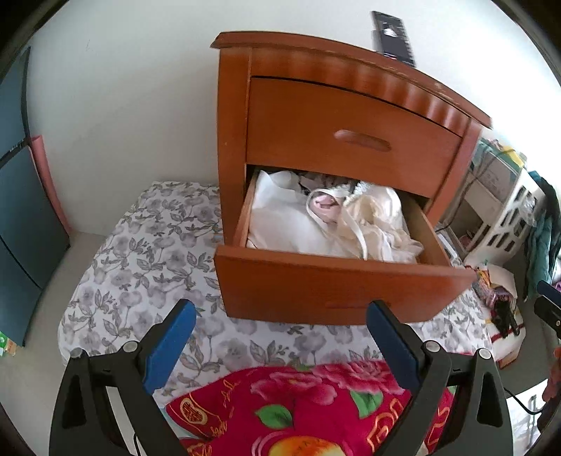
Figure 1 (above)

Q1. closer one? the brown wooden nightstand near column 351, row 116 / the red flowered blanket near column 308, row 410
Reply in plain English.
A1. The red flowered blanket is closest.

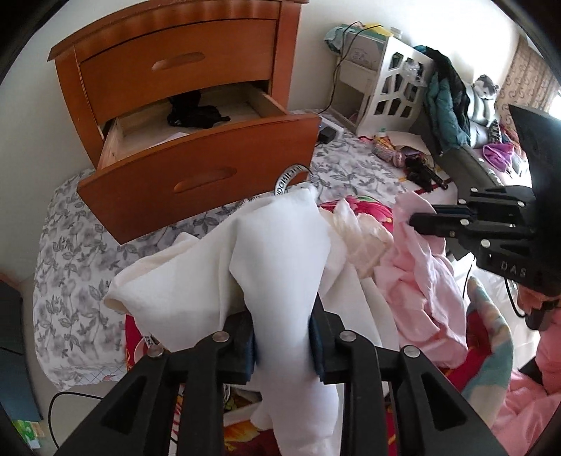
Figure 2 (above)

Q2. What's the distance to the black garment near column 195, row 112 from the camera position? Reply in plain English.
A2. Looks like 15.7 in.

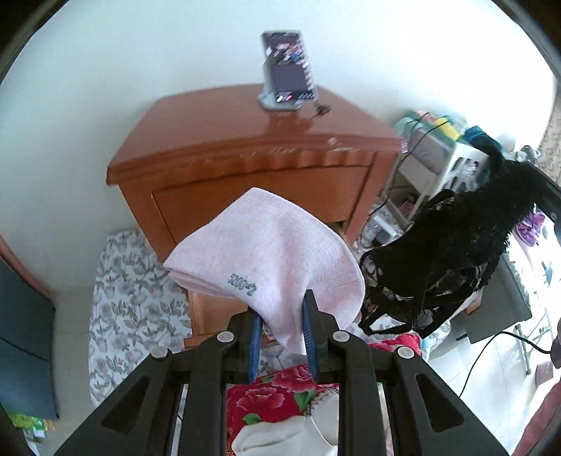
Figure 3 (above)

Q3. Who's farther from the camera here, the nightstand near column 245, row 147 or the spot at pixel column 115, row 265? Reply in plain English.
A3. The spot at pixel column 115, row 265, it's more distant.

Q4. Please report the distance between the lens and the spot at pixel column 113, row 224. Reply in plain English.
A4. Somewhere near 26.7 in.

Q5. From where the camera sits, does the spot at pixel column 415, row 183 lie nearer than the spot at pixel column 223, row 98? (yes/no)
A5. No.

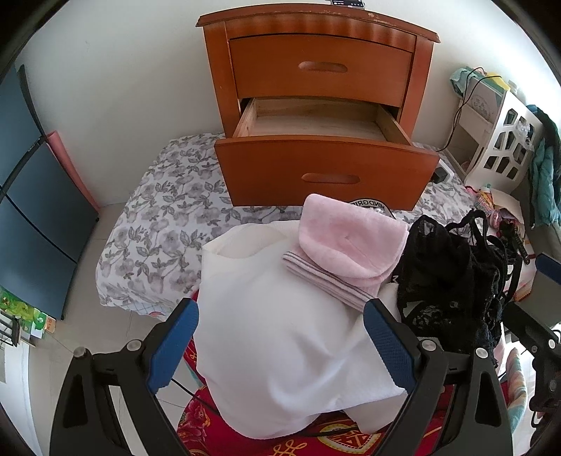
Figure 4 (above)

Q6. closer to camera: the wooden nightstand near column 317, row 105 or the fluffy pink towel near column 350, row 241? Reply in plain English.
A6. That's the fluffy pink towel.

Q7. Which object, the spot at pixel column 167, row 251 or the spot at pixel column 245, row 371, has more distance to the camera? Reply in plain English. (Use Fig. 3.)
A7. Farther: the spot at pixel column 167, row 251

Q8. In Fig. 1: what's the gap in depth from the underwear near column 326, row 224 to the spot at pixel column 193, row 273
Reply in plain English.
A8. Roughly 6.1 in.

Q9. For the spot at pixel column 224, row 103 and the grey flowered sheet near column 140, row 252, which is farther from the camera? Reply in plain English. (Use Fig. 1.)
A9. That's the grey flowered sheet near column 140, row 252.

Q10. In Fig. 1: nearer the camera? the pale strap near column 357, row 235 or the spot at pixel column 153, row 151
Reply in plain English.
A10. The nearer one is the pale strap near column 357, row 235.

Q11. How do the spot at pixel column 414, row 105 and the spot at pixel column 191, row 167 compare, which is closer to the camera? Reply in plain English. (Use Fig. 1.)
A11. Should be the spot at pixel column 414, row 105.

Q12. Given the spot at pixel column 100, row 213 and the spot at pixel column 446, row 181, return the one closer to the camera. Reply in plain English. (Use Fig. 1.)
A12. The spot at pixel column 446, row 181 is closest.

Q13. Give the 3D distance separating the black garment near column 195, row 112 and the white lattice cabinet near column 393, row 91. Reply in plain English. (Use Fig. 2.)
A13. Looks like 29.3 in.

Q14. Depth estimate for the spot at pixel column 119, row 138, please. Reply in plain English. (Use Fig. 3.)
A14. Somewhere near 18.4 in.

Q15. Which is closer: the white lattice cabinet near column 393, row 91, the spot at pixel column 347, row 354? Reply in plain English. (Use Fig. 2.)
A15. The spot at pixel column 347, row 354, it seems.

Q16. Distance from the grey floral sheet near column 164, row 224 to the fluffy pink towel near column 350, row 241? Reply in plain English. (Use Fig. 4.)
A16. Roughly 21.6 in in a straight line.

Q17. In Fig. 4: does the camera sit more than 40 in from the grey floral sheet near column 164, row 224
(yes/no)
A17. No.

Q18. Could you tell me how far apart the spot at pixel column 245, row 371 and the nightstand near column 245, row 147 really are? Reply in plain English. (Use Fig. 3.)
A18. Roughly 10.2 in.

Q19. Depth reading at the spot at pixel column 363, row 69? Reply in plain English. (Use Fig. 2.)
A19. Roughly 22.9 in from the viewpoint.

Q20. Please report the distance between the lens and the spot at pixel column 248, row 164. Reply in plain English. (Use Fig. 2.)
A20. It's about 12.2 in away.

